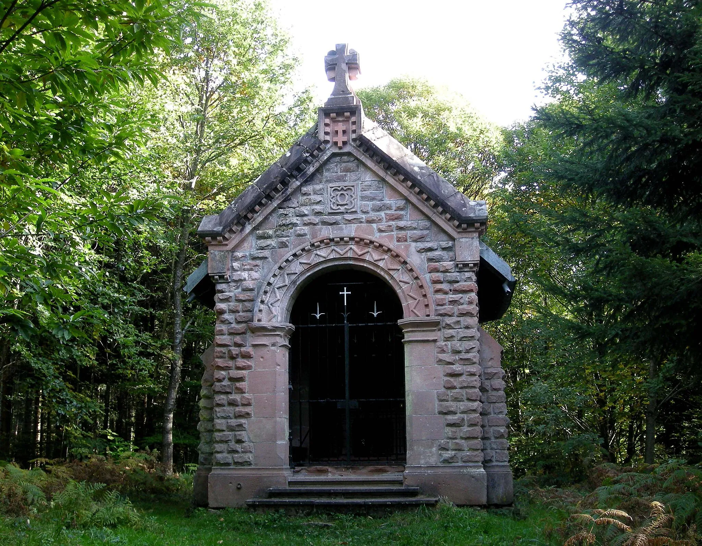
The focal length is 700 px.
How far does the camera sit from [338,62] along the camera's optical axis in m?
11.4

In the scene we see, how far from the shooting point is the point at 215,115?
20.9m

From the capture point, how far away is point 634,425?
22.6m

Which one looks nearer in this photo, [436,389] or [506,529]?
[506,529]

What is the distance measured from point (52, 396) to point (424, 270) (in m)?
9.18

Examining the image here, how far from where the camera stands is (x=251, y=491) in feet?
32.5

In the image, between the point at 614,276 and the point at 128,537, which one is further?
the point at 614,276

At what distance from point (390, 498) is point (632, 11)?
25.2 ft

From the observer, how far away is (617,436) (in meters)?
21.9

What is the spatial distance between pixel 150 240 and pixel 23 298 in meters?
12.4

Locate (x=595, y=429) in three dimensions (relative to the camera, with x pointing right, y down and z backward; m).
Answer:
(7.66, 4.89, -21.84)

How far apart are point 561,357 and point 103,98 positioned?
49.5 ft

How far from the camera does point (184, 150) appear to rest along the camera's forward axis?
1961 centimetres

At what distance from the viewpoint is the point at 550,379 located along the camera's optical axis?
21.3 m

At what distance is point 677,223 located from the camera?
10.8 meters

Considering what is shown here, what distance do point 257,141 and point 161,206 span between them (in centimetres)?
1240

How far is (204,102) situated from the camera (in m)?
21.1

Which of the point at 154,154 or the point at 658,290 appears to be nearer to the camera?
the point at 658,290

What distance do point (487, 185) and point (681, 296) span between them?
62.4 ft

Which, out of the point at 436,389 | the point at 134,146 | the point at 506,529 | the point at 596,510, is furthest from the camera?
the point at 134,146

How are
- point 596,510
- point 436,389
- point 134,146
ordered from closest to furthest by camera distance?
point 596,510, point 436,389, point 134,146

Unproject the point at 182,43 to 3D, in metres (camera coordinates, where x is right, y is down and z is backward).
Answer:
(-1.39, -1.90, -5.77)

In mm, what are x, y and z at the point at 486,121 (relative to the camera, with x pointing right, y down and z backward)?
(5536, -6188, -28578)
